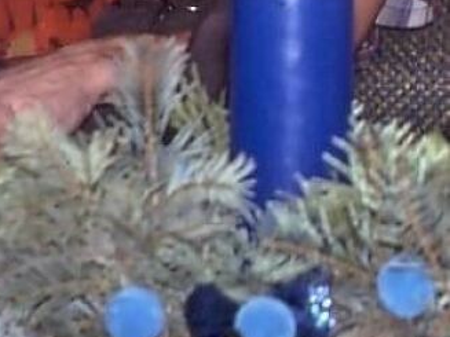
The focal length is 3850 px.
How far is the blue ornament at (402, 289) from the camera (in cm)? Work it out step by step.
Edges: (406, 259), (406, 320)
Actual size ≈ 3.0 cm
Size in pixels = 320 - 259 = 61 px
Depth = focal length × actual size / size in pixels = 3850 × 3.0 / 61 = 189.3 cm
